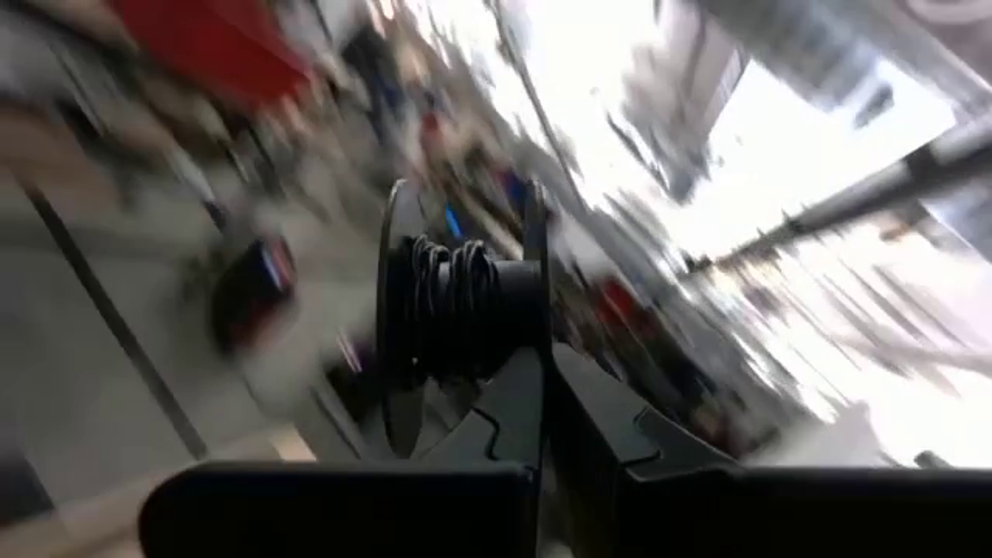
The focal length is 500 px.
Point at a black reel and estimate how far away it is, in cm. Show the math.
Position in the image: (459, 296)
Opposite edges: (377, 318), (546, 318)
Span in pixels = 546 - 377 = 169 px
Physical span: about 3.7 cm
Distance from the camera = focal length * physical span / span in pixels = 500 * 3.7 / 169 = 10.9 cm
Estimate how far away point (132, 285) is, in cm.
205.4
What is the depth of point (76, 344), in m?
1.69
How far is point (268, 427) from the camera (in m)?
2.07
